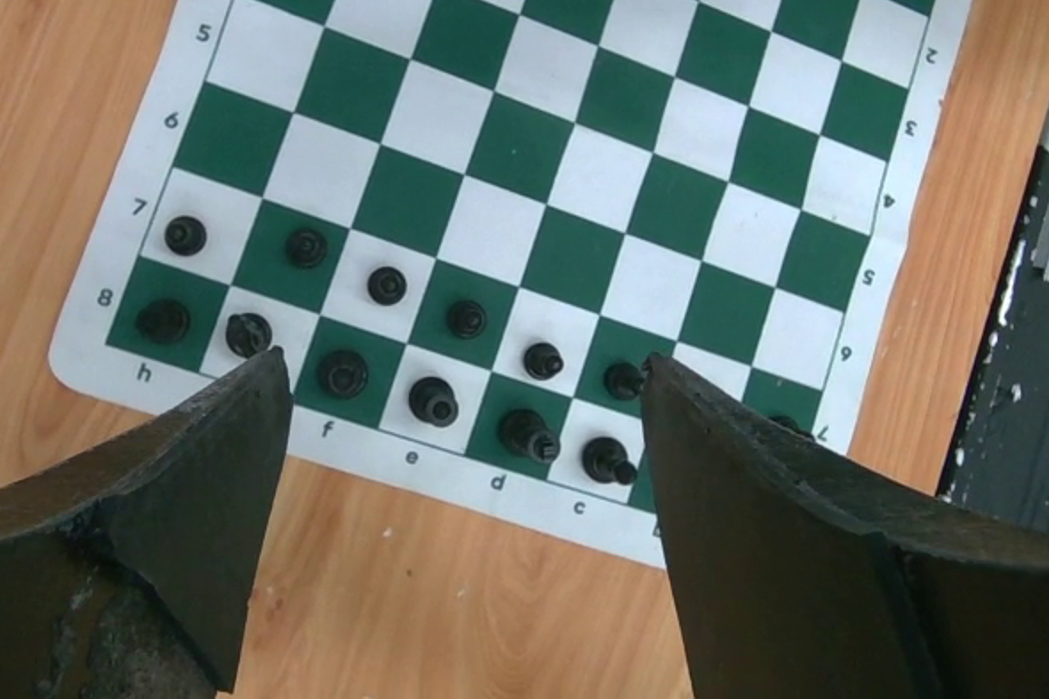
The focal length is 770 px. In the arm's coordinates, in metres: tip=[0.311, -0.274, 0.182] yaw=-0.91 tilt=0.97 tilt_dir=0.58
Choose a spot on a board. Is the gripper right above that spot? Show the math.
Board: pixel (541, 164)
Spot straight below the gripper: (415, 352)
Offset right in the picture ≈ 0.051 m
Offset up in the picture ≈ 0.081 m
Picture right, in the arm's axes = (cos(yaw), sin(yaw)) = (cos(-0.91), sin(-0.91)) = (0.614, -0.790)
Picture up, in the arm's axes = (-sin(yaw), cos(yaw)) = (0.790, 0.614)
Move = offset right × picture right + offset up × picture up = 0.051 × (0.614, -0.790) + 0.081 × (0.790, 0.614) = (0.095, 0.009) m
Target = tip + move = (0.311, -0.274) + (0.095, 0.009) = (0.406, -0.265) m
Length of the move = √(0.095² + 0.009²) = 0.095 m
Lined up (within 0.02 m)? 0.095 ≥ 0.02, so no
